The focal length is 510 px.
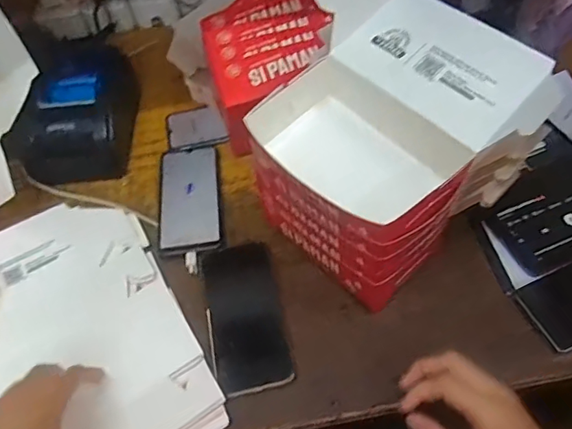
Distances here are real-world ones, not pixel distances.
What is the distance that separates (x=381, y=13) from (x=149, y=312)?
1.310ft

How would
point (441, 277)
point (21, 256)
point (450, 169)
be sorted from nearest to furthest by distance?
1. point (450, 169)
2. point (441, 277)
3. point (21, 256)

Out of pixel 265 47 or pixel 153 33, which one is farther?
pixel 153 33

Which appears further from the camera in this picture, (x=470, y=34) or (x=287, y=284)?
(x=287, y=284)

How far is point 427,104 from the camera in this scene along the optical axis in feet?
1.54

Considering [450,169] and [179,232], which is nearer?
[450,169]

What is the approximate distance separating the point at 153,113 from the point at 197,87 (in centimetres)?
8.5

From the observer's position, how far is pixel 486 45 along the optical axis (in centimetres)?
48.3

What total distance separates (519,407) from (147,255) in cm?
41.7

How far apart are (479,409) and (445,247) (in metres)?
0.19

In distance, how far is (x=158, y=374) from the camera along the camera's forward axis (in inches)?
20.11

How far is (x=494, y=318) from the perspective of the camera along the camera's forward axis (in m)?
0.52

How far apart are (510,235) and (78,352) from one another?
48.9 centimetres

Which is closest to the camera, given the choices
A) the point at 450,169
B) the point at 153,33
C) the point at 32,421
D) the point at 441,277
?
the point at 32,421

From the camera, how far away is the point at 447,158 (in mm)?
478

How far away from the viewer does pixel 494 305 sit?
526 mm

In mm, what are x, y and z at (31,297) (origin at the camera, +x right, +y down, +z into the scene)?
(-291, 95, 583)

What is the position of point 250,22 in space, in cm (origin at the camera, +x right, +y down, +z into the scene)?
(-4.5, -24.1, 63.7)

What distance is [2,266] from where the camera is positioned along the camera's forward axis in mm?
602

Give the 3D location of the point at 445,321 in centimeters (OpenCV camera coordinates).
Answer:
(16.9, 11.4, 53.8)

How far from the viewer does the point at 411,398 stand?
426mm

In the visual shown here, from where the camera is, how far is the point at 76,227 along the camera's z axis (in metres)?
0.63

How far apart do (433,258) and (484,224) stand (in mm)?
78
